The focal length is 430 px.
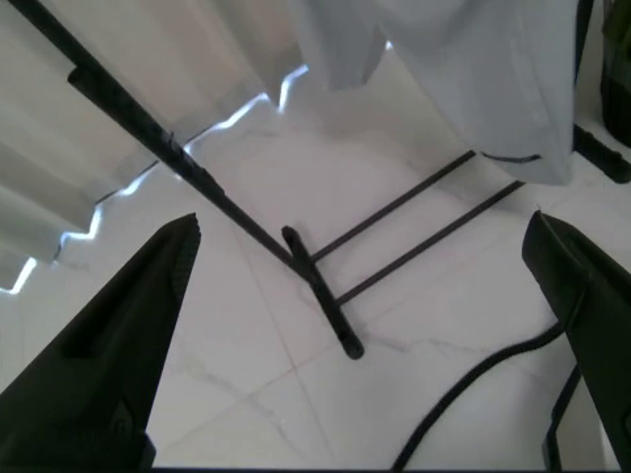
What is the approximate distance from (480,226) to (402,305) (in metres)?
0.268

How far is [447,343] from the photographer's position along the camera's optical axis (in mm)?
941

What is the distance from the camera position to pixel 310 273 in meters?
1.042

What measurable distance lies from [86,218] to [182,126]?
46.4 cm

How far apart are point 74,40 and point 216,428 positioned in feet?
2.912

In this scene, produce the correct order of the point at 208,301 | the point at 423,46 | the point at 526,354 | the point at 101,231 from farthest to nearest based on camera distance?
the point at 101,231
the point at 208,301
the point at 526,354
the point at 423,46

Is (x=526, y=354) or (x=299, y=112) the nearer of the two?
(x=526, y=354)

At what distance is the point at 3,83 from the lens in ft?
3.696

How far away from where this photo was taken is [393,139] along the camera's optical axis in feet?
4.040

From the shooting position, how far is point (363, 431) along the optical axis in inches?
36.35

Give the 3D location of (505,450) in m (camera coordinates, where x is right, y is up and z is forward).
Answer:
(0.368, -0.414, 0.818)

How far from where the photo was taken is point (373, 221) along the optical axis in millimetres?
1134

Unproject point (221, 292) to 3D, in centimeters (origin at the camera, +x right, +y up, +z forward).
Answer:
(-26.3, -15.8, 122.0)

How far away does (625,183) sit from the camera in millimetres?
953

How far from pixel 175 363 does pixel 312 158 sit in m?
0.701

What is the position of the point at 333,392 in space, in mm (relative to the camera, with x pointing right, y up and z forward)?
(41, -357, 984)

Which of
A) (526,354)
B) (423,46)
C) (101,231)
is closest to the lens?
(423,46)

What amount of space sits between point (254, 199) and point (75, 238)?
70.3cm

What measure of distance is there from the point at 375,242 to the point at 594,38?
31.36 inches

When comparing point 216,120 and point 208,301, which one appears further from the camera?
point 216,120

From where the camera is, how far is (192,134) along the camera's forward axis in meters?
1.520

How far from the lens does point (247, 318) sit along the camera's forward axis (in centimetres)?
115.1

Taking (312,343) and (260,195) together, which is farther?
(260,195)
